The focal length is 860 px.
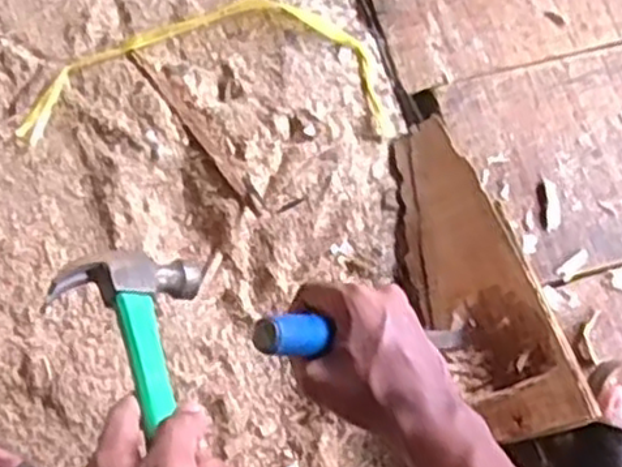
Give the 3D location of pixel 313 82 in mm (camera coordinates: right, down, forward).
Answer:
(2, -130, 742)

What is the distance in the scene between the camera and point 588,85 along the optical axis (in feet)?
2.507

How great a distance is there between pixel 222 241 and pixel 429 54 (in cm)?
24.7

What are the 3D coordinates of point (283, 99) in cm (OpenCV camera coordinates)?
(-2.4, -11.5, 74.0)

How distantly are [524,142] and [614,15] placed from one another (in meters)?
0.157

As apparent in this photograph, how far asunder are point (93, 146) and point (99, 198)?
46 mm

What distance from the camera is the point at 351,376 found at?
49.5 centimetres

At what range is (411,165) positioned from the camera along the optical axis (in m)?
0.721

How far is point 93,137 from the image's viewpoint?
2.373ft

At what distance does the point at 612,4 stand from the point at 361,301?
1.457ft

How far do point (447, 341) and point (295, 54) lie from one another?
281 mm

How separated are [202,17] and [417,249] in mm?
281

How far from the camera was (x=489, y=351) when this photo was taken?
0.657 meters

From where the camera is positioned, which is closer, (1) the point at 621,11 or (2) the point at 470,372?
(2) the point at 470,372

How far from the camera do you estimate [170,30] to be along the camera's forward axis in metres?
0.757

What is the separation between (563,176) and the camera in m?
0.735

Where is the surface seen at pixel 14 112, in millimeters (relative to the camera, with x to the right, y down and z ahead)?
(-259, -106, 732)

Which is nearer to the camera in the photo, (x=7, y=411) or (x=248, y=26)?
(x=7, y=411)

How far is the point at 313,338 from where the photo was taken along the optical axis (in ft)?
1.651

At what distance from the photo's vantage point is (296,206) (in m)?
0.712
